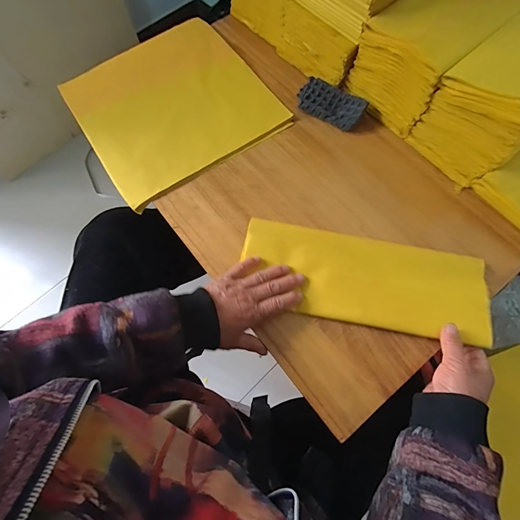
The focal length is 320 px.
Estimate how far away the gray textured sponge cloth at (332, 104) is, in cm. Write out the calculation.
Edge pixels: (299, 89), (360, 118)
Physical span: about 10.9 cm
Apparent span = sqrt((360 - 299)^2 + (118 - 89)^2) = 68 px
Depth = focal length * physical span / apparent span = 320 * 10.9 / 68 = 51.3 cm
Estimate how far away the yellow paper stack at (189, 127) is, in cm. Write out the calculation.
Edge pixels: (96, 154), (248, 65)
Physical span: about 29.6 cm
Apparent span = sqrt((248 - 96)^2 + (154 - 65)^2) = 176 px
Depth = focal length * physical span / apparent span = 320 * 29.6 / 176 = 53.8 cm
